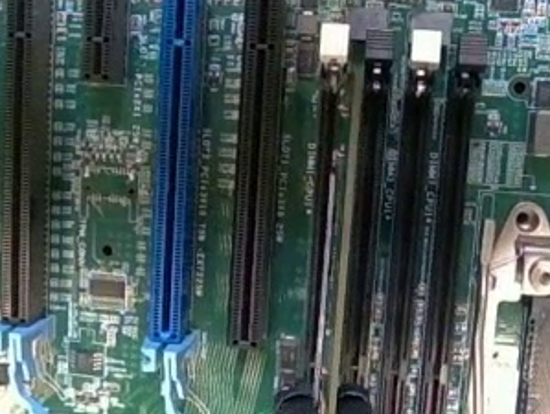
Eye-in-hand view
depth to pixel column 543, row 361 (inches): 7.2
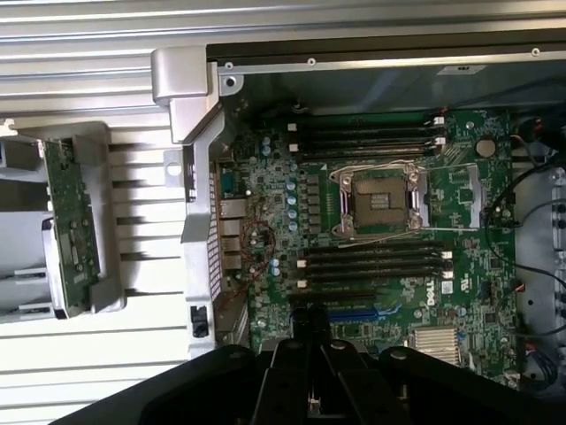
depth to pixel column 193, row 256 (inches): 8.4
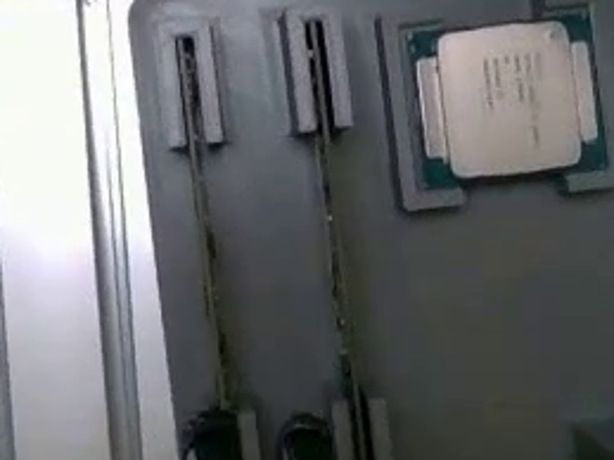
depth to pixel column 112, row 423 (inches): 11.3
